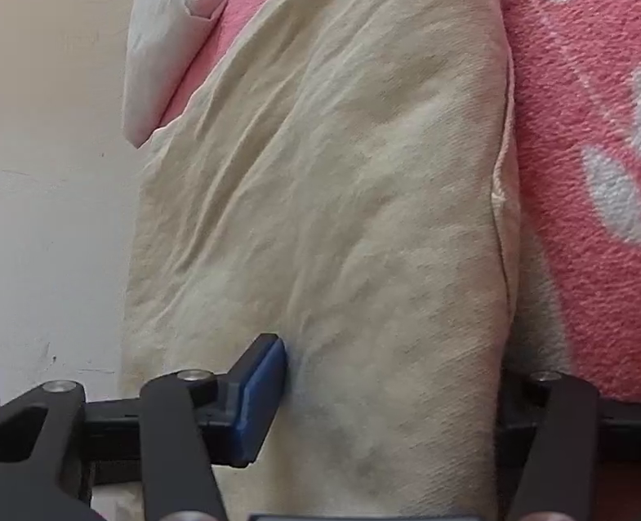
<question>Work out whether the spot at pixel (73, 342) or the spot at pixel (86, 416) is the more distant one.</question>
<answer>The spot at pixel (73, 342)</answer>
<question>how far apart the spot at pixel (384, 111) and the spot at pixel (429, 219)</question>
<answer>1.2 inches</answer>
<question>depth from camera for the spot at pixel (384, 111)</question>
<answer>4.9 inches</answer>
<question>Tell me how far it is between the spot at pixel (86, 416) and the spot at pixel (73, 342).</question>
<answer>46.8 inches</answer>
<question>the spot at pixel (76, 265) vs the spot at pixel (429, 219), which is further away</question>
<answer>The spot at pixel (76, 265)</answer>
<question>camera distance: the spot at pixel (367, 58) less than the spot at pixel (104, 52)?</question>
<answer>Yes</answer>
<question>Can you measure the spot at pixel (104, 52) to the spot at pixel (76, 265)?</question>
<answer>18.9 inches</answer>
